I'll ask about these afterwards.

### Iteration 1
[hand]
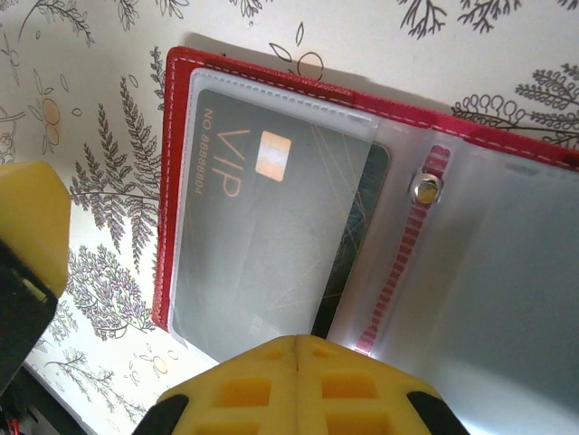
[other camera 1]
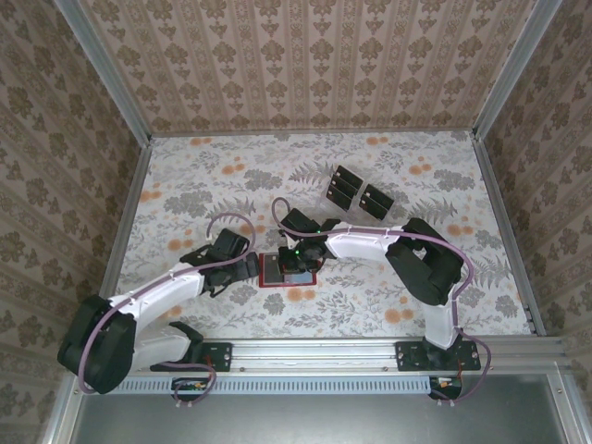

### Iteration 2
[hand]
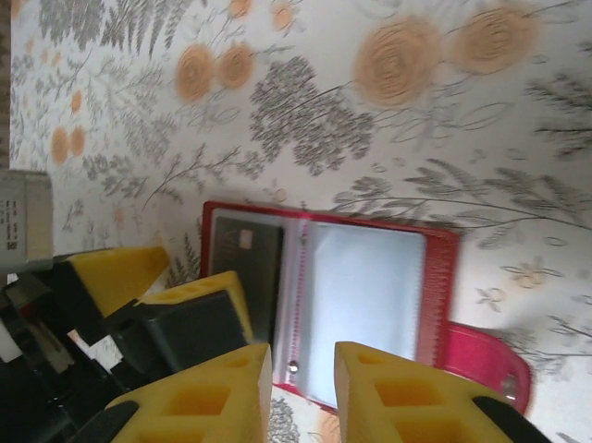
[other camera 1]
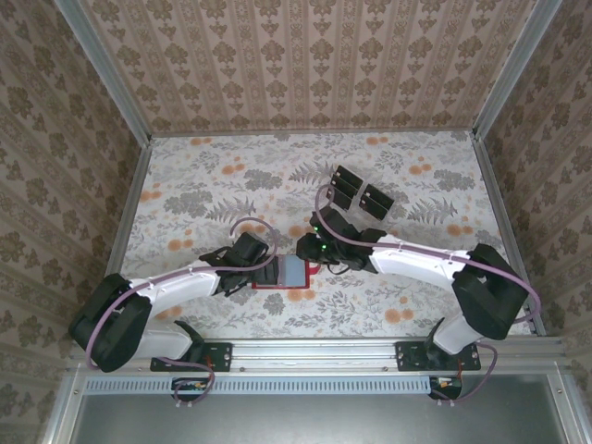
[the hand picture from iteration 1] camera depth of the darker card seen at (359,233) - 86 millimeters
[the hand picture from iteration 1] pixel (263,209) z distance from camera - 97 millimeters
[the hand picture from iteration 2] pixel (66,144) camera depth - 366 millimeters
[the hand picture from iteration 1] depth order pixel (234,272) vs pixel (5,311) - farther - pixel (234,272)
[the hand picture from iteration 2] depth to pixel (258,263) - 208 millimeters
